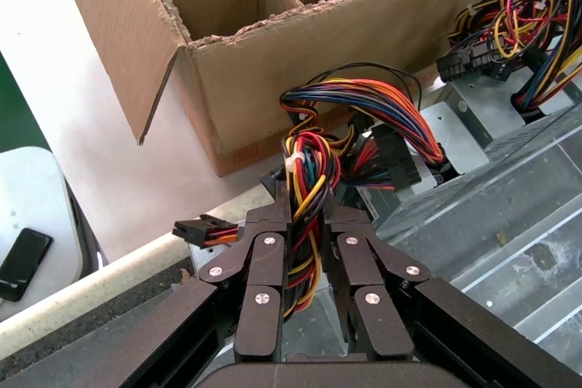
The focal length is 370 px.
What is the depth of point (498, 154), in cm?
34.2
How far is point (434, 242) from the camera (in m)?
0.430
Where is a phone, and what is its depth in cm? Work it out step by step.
Pixel: (22, 262)
Endpoints: (5, 256), (35, 273)
Size in the image = sqrt((35 - 5)^2 + (273 - 256)^2) = 34 px
Actual size ≈ 8.5 cm
Distance from the camera = focal length * actual size / size in the image = 370 * 8.5 / 34 = 92.5 cm
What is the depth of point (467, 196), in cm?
44.8
